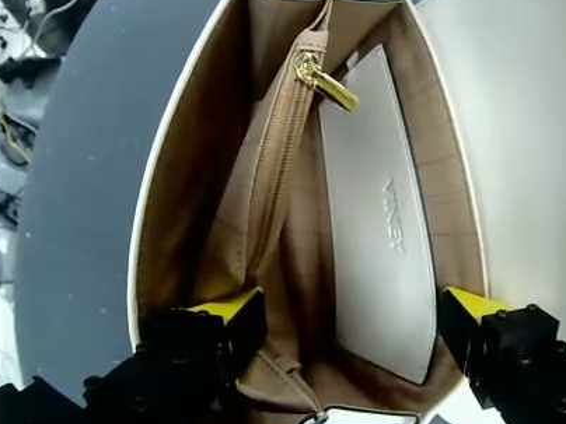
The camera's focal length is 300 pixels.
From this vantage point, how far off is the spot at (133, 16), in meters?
0.214 m
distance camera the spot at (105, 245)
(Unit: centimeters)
19.4 cm
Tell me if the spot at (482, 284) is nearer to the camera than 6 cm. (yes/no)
no
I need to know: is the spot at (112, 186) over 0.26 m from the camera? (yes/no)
no
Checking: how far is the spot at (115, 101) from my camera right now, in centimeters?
20.5 cm
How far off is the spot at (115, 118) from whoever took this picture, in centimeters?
20.3 cm
